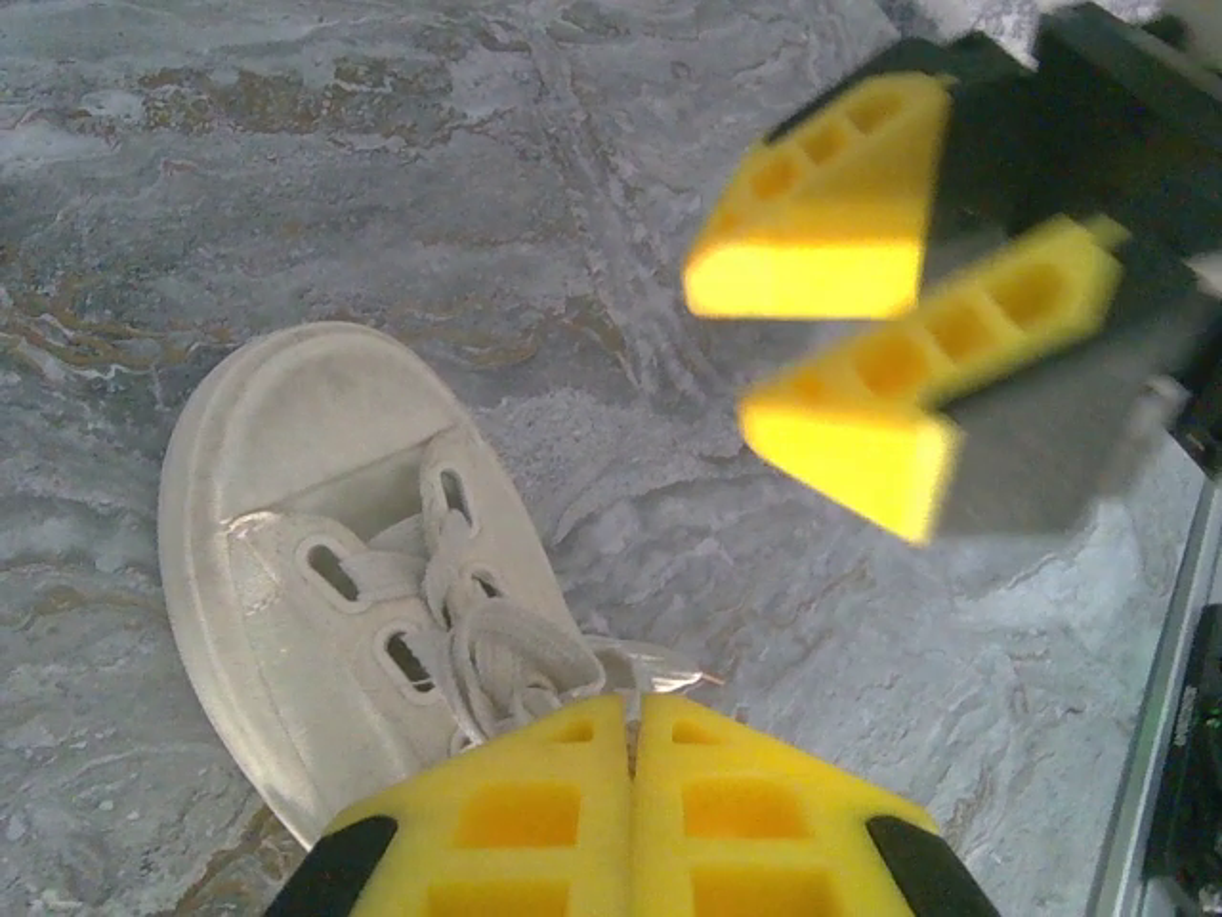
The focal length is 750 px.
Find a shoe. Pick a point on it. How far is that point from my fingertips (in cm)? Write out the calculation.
Where the fingertips would meet: at (630, 741), depth: about 9.3 cm
Shoe: at (371, 619), depth: about 18.3 cm
Forward = object depth - fingertip depth = 18.3 - 9.3 = 9.0 cm
Right of the fingertips: about -6.2 cm
Down from the fingertips: about 0.4 cm
Total distance = sqrt(forward^2 + right^2 + down^2) = sqrt(9.0^2 + (-6.2)^2 + 0.4^2) = 10.9 cm
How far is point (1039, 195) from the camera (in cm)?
15.9
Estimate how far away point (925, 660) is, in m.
0.35
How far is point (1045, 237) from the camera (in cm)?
11.8
